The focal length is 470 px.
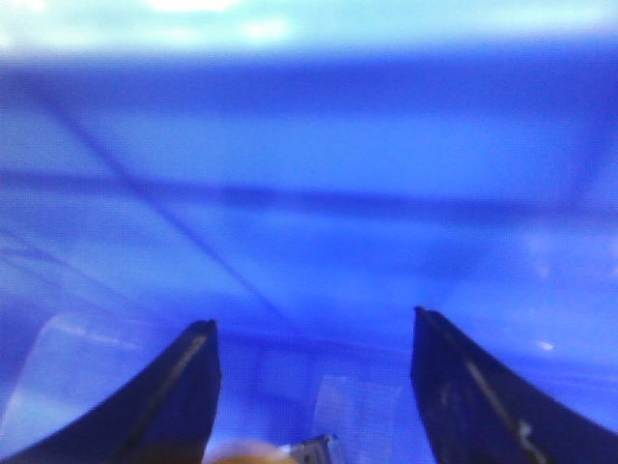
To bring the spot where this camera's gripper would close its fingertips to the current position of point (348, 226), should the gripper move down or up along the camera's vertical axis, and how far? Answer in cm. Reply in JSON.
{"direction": "up", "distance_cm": 3.1}

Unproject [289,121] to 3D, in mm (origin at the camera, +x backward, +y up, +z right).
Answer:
(-64, 13, -2)

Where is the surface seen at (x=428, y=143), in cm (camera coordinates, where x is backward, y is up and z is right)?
(-6.2, 1.0, 1.6)

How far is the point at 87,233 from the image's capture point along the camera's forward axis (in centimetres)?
12.2

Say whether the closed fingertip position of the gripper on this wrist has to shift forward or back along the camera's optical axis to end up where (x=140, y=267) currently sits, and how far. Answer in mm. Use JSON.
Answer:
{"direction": "forward", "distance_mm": 25}

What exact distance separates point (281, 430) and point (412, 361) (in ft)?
0.299

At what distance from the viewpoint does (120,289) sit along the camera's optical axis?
17.3 centimetres

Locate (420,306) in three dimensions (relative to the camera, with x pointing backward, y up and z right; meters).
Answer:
(-0.117, -0.021, 0.028)

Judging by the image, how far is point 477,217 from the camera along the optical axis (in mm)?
78

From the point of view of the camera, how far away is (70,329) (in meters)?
0.223

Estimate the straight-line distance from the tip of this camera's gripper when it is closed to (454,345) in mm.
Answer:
36

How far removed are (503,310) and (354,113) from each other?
0.261ft

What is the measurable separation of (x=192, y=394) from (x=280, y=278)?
0.041m

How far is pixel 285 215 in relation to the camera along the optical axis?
9.0cm

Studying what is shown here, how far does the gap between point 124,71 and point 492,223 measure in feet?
0.197

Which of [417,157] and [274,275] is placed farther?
[274,275]

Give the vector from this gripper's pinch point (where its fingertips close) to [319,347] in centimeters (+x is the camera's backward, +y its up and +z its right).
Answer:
(-7.7, -1.9, 0.2)

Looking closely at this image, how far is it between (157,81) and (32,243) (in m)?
0.101

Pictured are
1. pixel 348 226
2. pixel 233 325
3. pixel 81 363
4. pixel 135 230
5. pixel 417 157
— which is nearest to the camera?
pixel 417 157

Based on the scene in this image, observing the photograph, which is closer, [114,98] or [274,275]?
[114,98]

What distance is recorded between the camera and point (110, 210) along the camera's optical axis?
104 millimetres

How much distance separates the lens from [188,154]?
7.6cm

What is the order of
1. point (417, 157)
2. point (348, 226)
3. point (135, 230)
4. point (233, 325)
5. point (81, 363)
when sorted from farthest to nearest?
point (81, 363), point (233, 325), point (135, 230), point (348, 226), point (417, 157)

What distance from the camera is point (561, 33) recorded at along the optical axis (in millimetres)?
45

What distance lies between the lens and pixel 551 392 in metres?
0.168

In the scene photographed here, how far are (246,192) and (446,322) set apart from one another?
0.176 ft
